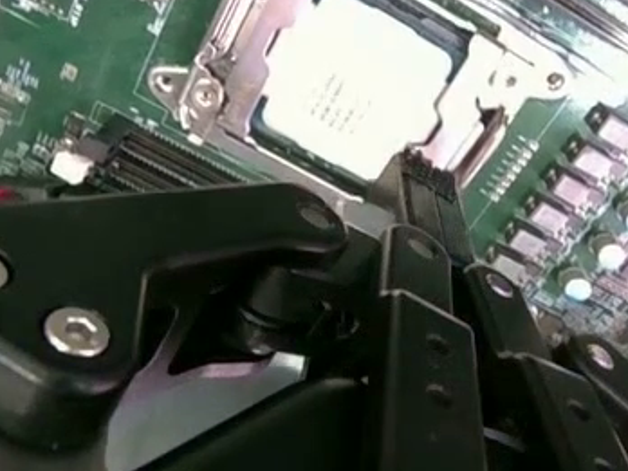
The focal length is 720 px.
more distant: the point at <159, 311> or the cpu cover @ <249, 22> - the cpu cover @ <249, 22>
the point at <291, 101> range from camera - 197 millimeters
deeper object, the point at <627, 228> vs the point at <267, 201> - the point at <627, 228>
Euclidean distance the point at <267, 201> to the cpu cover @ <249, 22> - 93 millimeters
